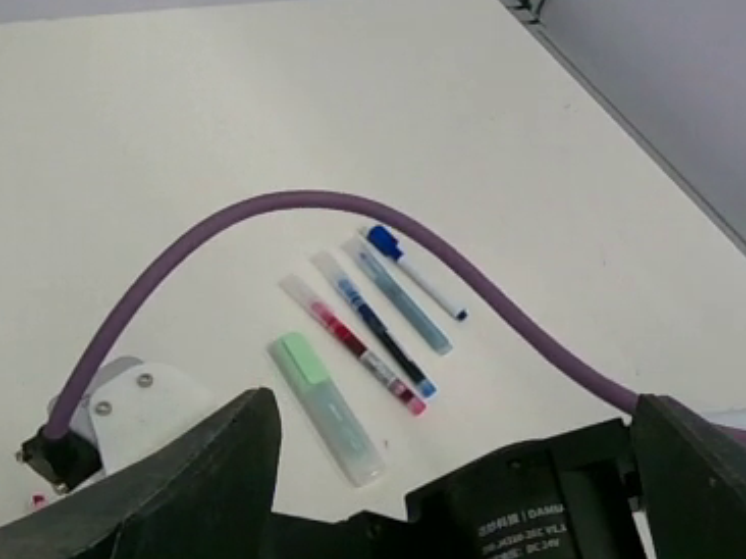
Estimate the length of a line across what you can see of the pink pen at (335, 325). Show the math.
Actual size ≈ 14.3 cm
Endpoints: (285, 277), (423, 410)
Apparent size = √((423 − 285)² + (410 − 277)²) = 192 px
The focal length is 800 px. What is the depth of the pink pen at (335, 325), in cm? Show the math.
Distance = focal length × actual size / apparent size = 800 × 14.3 / 192 = 59.6 cm
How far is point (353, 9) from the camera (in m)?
0.835
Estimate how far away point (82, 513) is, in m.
0.087
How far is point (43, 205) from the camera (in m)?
0.550
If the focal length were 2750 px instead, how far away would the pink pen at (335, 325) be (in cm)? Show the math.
Distance = focal length × actual size / apparent size = 2750 × 14.3 / 192 = 204.8 cm
